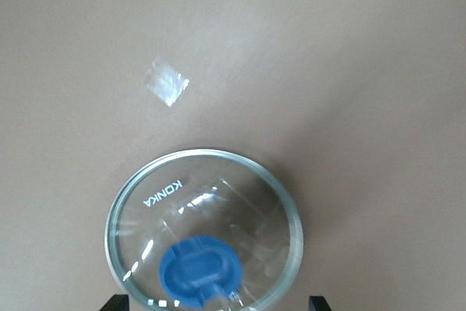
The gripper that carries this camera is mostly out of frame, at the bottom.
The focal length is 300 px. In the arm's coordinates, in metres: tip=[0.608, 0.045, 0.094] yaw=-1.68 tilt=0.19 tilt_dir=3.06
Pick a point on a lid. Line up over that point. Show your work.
Lid: pixel (204, 238)
Going straight down, the gripper lands at: (224, 252)
Error right in the image ≈ -0.014 m
Error up in the image ≈ 0.010 m
Image right, in the arm's axes = (cos(yaw), sin(yaw)) = (cos(-1.68), sin(-1.68)) = (-0.109, -0.994)
Image up, in the arm's axes = (-sin(yaw), cos(yaw)) = (0.994, -0.109)
Move = error right · image right + error up · image up = -0.014 · (-0.109, -0.994) + 0.010 · (0.994, -0.109) = (0.011, 0.013) m
Goal = tip + move = (0.608, 0.045) + (0.011, 0.013) = (0.619, 0.058) m
Distance to move = √(0.011² + 0.013²) = 0.017 m
Lined up before moving (within 0.02 m)? 0.017 < 0.02, so yes
